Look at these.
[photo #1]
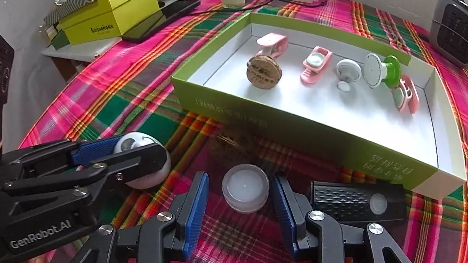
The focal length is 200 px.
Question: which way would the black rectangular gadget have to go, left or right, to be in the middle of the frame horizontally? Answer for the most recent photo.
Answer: left

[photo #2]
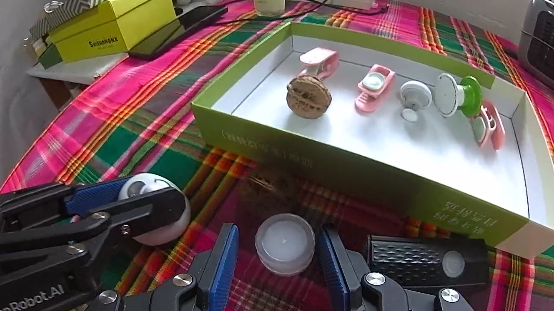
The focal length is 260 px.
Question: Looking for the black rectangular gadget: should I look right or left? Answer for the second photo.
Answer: right

